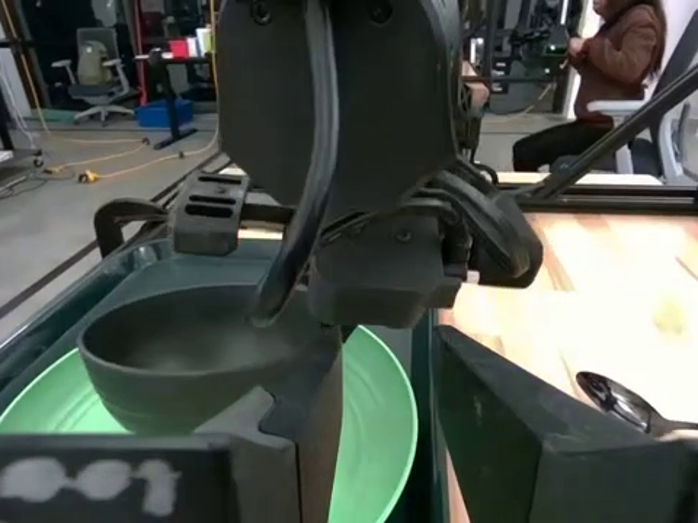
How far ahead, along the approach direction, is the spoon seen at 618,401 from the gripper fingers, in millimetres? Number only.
166
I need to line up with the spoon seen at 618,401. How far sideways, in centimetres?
16.9 right
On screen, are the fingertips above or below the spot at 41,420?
above
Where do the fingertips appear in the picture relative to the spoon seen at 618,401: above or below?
above
